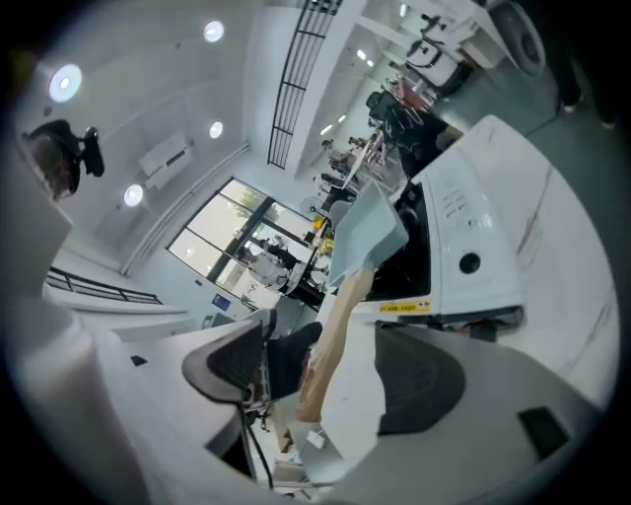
whats closer to the camera the surface at (423,217) or the surface at (351,306)
Tell me briefly.
The nearer one is the surface at (351,306).

what is distance of the surface at (383,316) to the camera
Tell me briefly.
It's about 11.5 inches away.

Report the depth value at the surface at (427,200). Tell me briefly.
11.3 inches.

How far does the surface at (430,188) lie from the point of view of this shot? Tell me briefly.
Its depth is about 11.5 inches.

